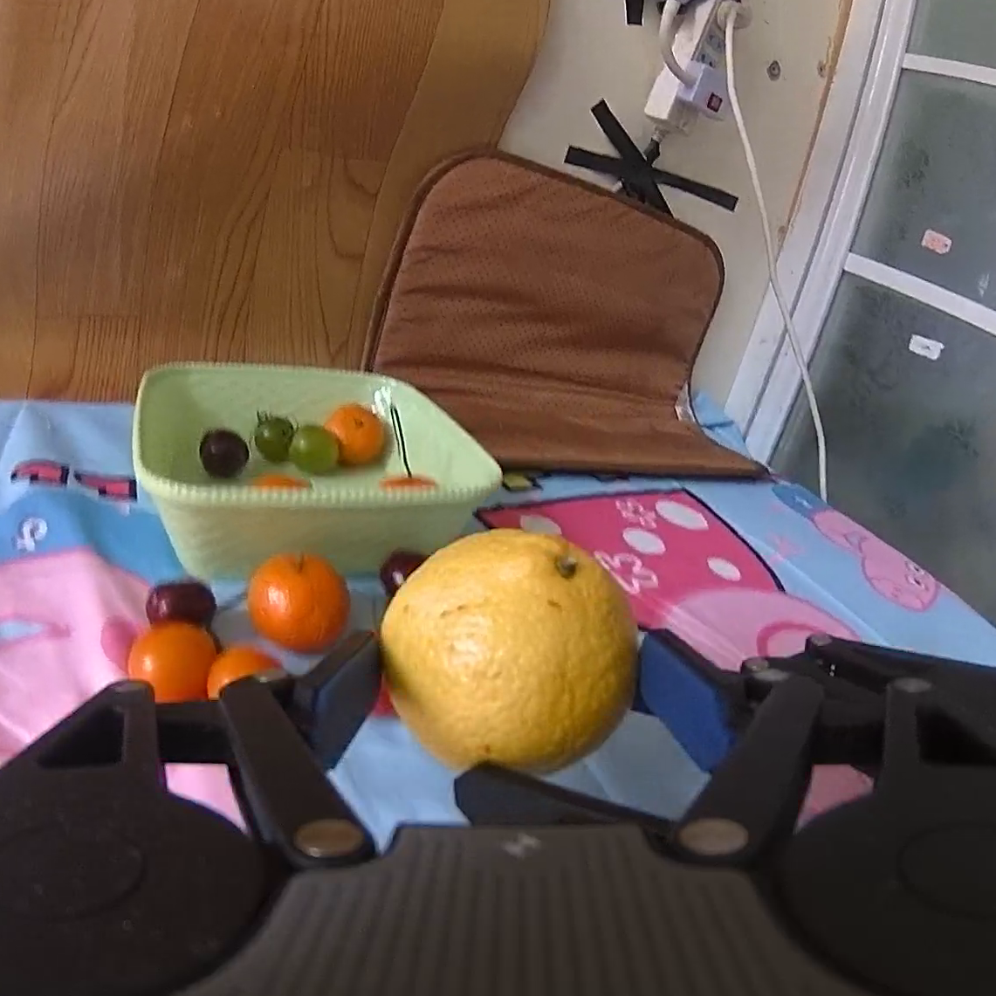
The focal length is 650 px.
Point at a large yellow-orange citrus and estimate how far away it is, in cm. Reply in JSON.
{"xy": [506, 638], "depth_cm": 12.8}
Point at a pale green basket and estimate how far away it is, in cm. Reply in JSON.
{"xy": [225, 527], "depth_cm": 24.7}
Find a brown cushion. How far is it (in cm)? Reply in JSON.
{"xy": [546, 307], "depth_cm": 58.5}
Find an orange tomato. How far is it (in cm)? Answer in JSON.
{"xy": [172, 654], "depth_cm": 19.3}
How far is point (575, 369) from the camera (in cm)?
63.9
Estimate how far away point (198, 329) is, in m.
0.461
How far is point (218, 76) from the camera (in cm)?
35.2
